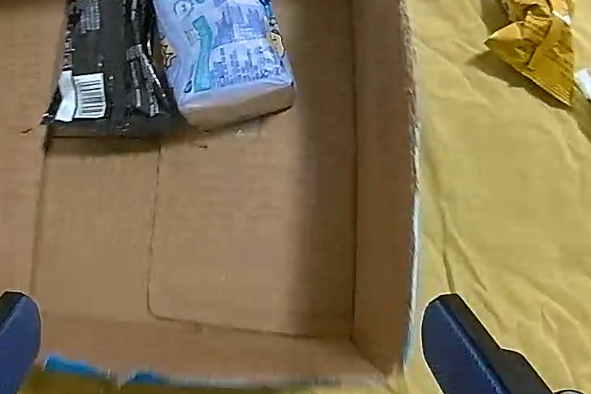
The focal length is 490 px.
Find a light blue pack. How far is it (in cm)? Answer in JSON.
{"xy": [222, 40], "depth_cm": 27.0}
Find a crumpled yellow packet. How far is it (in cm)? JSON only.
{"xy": [534, 34], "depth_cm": 26.7}
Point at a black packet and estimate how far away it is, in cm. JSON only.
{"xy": [109, 58], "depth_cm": 30.1}
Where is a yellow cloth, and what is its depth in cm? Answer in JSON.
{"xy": [512, 218], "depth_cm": 27.3}
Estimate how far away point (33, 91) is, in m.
0.323
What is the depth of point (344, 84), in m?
0.297
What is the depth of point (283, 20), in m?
0.312
